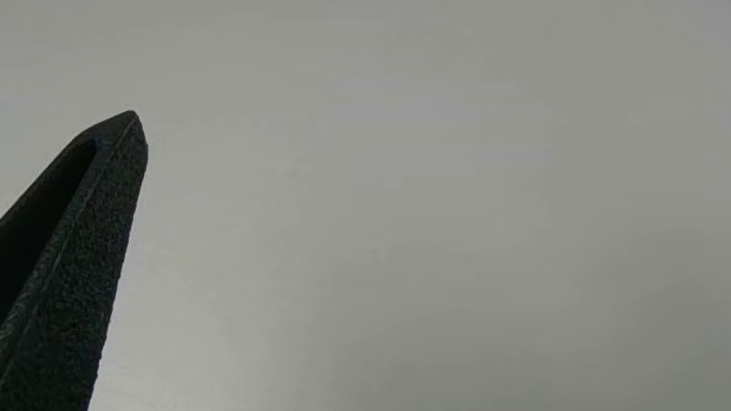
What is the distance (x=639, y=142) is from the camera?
292 mm

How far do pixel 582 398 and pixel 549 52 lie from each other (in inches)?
6.41

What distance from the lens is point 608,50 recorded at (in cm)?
33.0

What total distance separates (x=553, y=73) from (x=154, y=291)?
0.183 m

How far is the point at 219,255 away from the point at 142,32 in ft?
0.452

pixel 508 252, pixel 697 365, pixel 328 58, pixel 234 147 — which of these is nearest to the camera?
pixel 697 365

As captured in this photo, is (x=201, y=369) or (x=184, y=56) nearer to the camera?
(x=201, y=369)

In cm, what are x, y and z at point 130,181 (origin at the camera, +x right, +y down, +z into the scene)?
(-3.5, -0.4, 11.4)

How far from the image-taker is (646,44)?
331mm

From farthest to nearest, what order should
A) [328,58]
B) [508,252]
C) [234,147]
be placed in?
[328,58], [234,147], [508,252]

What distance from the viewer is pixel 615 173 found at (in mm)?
282

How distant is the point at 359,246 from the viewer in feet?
0.868

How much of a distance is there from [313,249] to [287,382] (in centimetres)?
4.9

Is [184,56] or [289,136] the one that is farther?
[184,56]

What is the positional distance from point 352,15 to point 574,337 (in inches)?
7.32

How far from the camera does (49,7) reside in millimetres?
363

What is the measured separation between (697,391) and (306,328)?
4.70 inches

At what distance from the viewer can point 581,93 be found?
1.022 ft

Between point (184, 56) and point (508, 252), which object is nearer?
point (508, 252)

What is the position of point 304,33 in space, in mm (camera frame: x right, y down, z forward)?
(-28, -79, 344)

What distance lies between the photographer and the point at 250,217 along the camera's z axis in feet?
0.903

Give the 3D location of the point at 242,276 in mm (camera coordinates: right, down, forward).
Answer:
(-41, 23, 259)

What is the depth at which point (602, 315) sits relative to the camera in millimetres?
243
